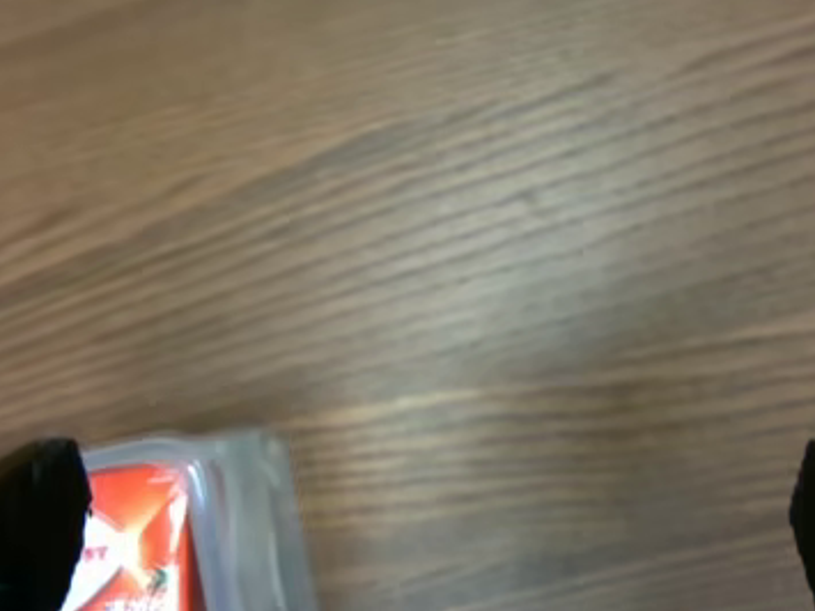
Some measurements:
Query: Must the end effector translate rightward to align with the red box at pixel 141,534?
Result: No
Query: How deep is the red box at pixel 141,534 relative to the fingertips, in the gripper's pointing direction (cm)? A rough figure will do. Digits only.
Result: 12
